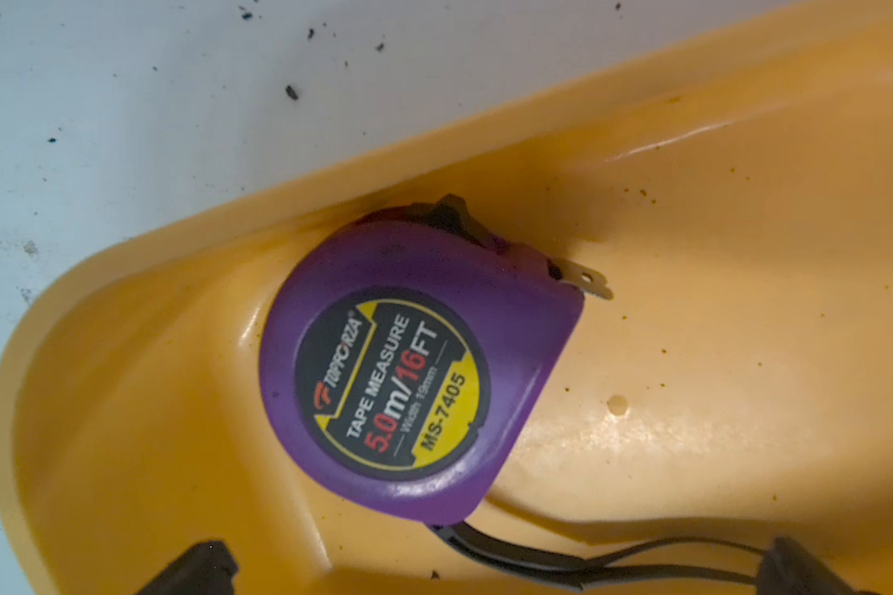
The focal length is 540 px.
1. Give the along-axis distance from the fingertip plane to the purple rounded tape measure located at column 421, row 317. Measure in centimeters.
About 4.0 cm
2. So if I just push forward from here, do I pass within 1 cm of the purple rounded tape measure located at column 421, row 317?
No
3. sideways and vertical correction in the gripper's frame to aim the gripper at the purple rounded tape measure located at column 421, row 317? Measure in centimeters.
Left: 1.7 cm; up: 2.3 cm
